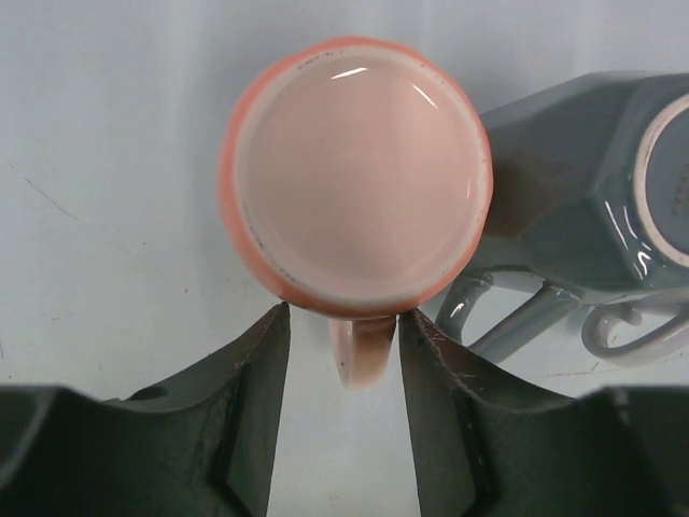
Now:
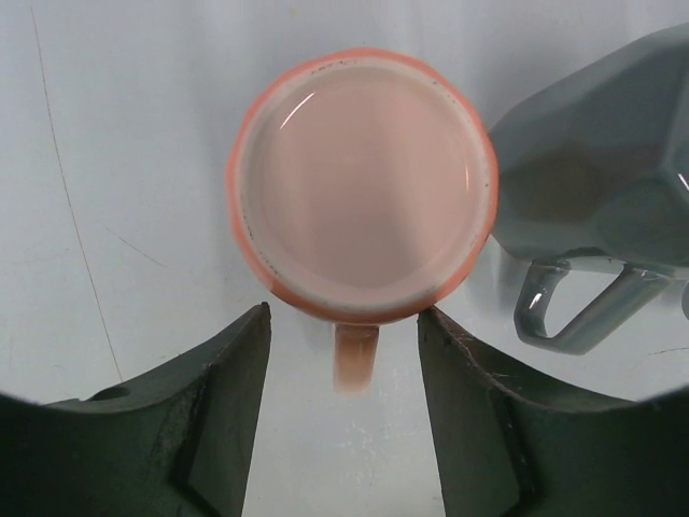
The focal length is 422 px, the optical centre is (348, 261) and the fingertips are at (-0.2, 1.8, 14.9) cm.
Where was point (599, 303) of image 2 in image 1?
[516, 315]
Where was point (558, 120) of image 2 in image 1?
[507, 133]
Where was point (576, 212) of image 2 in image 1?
[509, 225]
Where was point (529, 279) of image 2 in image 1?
[454, 289]
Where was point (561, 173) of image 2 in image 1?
[502, 186]
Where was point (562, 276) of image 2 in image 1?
[485, 290]
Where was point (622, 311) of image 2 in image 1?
[535, 326]
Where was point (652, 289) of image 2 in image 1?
[564, 308]
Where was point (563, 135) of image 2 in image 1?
[510, 148]
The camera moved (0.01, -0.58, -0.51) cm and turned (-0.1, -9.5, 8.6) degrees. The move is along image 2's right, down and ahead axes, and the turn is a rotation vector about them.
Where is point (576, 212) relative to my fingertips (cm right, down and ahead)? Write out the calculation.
In image 1: (509, 225)
Lens distortion: small
Corrected for the turn = (509, 225) rotated by (0.1, 9.5, -8.6) degrees = (587, 190)
Parallax in y = 190 - 212 = -22 px
Pixels from centre = 190 - 261 = -71 px
Depth = (focal length * move down - pixels from centre * move ahead) / parallax = (422 * (-0.58) - (-71) * (-0.51)) / (-22) = (-244.76 - 36.21) / (-22) = -280.97 / (-22) = 12.8 cm
Right of the camera = (x - centre x) * depth / focal length = (576 - 348) * 12.8 / 422 = 6.9 cm
Down from the camera = (y - centre y) * depth / focal length = (212 - 261) * 12.8 / 422 = -1.5 cm
From the fingertips = (right, down, depth) - fingertips = (6.9, -1.5, 12.8) - (-0.2, 1.8, 14.9) = (7.1, -3.3, -2.1) cm
Would the fingertips close on that exact spot? no
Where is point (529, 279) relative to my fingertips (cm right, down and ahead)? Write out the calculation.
In image 1: (454, 289)
Lens distortion: small
Corrected for the turn = (454, 289) rotated by (0.1, 9.5, -8.6) degrees = (535, 267)
Parallax in y = 267 - 279 = -12 px
Pixels from centre = 267 - 261 = 6 px
Depth = (focal length * move down - pixels from centre * move ahead) / parallax = (422 * (-0.58) - 6 * (-0.51)) / (-12) = (-244.76 - (-3.06)) / (-12) = -241.7 / (-12) = 20.1 cm
Right of the camera = (x - centre x) * depth / focal length = (529 - 348) * 20.1 / 422 = 8.6 cm
Down from the camera = (y - centre y) * depth / focal length = (279 - 261) * 20.1 / 422 = 0.9 cm
From the fingertips = (right, down, depth) - fingertips = (8.6, 0.9, 20.1) - (-0.2, 1.8, 14.9) = (8.8, -0.9, 5.2) cm
Would the fingertips close on that exact spot? no
